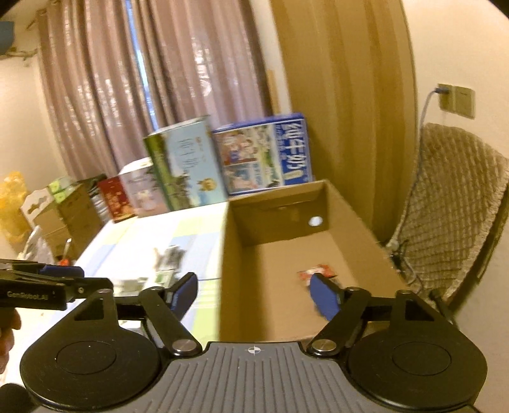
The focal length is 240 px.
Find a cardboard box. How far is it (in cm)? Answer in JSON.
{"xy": [264, 154], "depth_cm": 70.3}
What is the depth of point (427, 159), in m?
0.626
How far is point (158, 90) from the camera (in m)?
1.339
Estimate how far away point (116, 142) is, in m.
1.516
